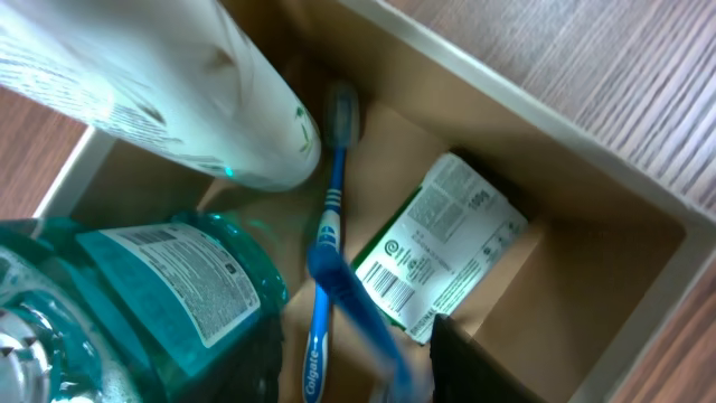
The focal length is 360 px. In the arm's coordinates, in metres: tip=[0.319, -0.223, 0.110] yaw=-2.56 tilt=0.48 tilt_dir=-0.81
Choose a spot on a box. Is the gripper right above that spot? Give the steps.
Box: pixel (567, 308)
Going straight down, the gripper lands at: (373, 272)
Offset right in the picture ≈ 0.083 m
Offset up in the picture ≈ -0.009 m
Picture right, in the arm's axes = (cos(yaw), sin(yaw)) = (cos(-2.56), sin(-2.56)) = (-0.836, -0.549)
Picture up, in the arm's axes = (-sin(yaw), cos(yaw)) = (0.549, -0.836)
Move = offset right × picture right + offset up × picture up = 0.083 × (-0.836, -0.549) + (-0.009) × (0.549, -0.836) = (-0.074, -0.038) m
Target = tip + move = (0.319, -0.223) + (-0.074, -0.038) = (0.245, -0.261) m
Distance to move = √((-0.074)² + (-0.038)²) = 0.083 m
Lined up (within 0.02 m)? 0.083 ≥ 0.02, so no
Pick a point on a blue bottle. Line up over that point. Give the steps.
Blue bottle: pixel (140, 306)
Going straight down, the gripper lands at: (373, 272)
Offset right in the picture ≈ -0.067 m
Offset up in the picture ≈ 0.001 m
Picture right, in the arm's axes = (cos(yaw), sin(yaw)) = (cos(-2.56), sin(-2.56)) = (-0.836, -0.549)
Picture up, in the arm's axes = (-sin(yaw), cos(yaw)) = (0.549, -0.836)
Move = offset right × picture right + offset up × picture up = -0.067 × (-0.836, -0.549) + 0.001 × (0.549, -0.836) = (0.057, 0.036) m
Target = tip + move = (0.319, -0.223) + (0.057, 0.036) = (0.376, -0.187) m
Distance to move = √(0.057² + 0.036²) = 0.067 m
Lined up to begin with (within 0.02 m)? 0.067 ≥ 0.02, so no
